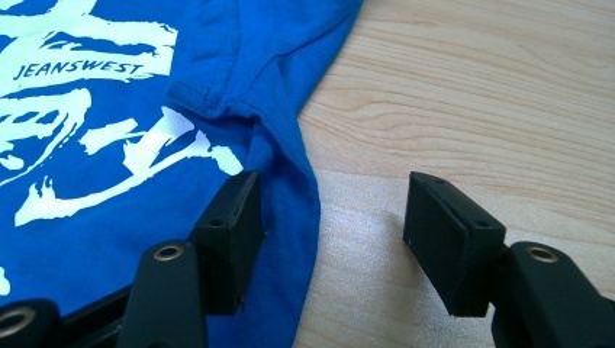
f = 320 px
the surface at <283, 331> observed depth (mm) = 91
nearer to lens (the surface at <351, 106> / the surface at <450, 219>) = surface at <450, 219>
point-to-point distance the surface at <351, 106>–the surface at <591, 229> (mm) = 98
the surface at <454, 273> observed depth (mm) = 68
